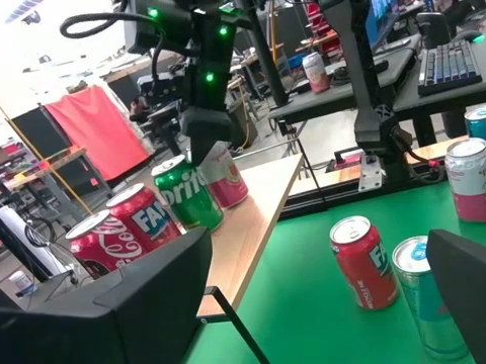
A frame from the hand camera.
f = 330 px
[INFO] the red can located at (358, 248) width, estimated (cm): 6.0
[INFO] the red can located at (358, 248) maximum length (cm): 13.1
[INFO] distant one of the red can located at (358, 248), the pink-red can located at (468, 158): pink-red can
